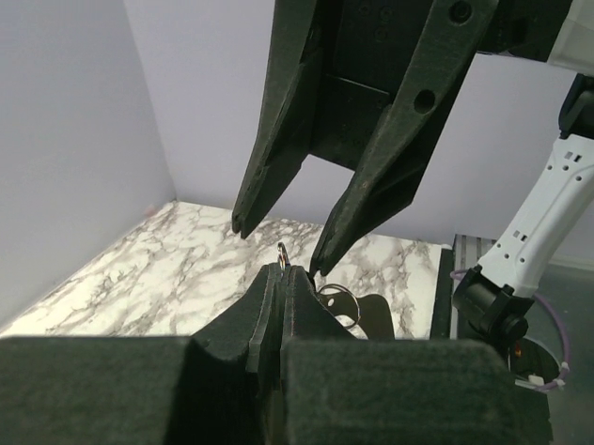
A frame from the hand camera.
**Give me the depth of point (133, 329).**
63.2 cm from the camera.

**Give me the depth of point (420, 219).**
81.2 cm from the camera.

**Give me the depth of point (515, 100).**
62.5 cm from the camera.

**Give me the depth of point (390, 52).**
15.7 cm from the camera.

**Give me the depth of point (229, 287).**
70.9 cm from the camera.

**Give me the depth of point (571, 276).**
67.7 cm from the camera.

